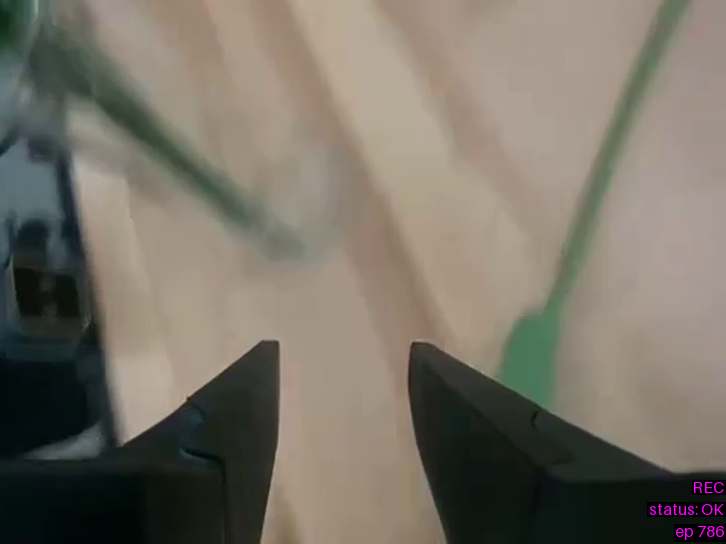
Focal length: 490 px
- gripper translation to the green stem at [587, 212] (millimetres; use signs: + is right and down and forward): +93, -15, +78
